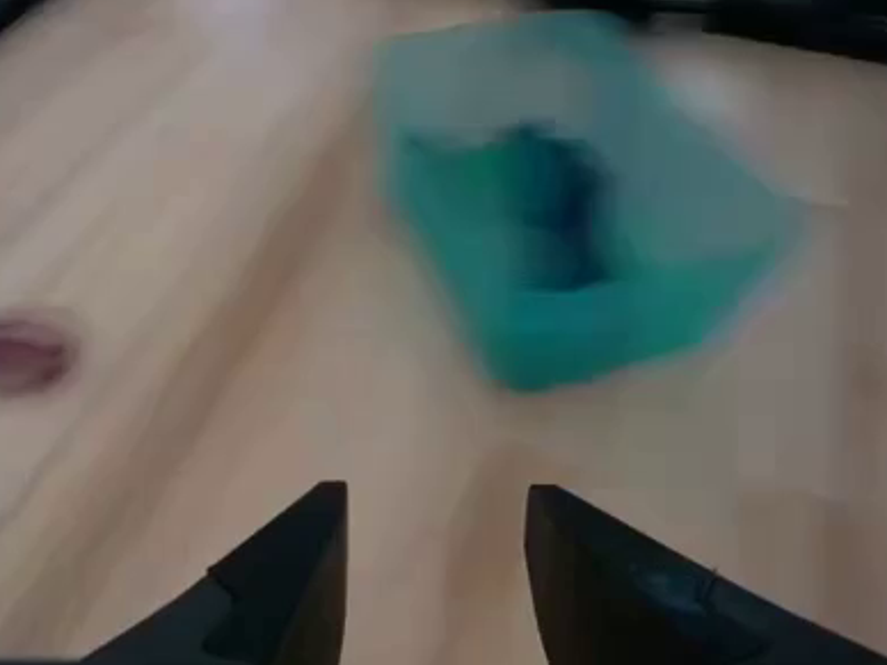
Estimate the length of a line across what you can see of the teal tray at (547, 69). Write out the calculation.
Real size ≈ 13.2 cm
Opposite edges: (429, 258), (683, 113)
Size in pixels = √((683 − 429)² + (258 − 113)²) = 292 px
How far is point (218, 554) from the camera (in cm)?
27.2
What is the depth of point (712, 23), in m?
0.506
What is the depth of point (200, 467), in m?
0.294
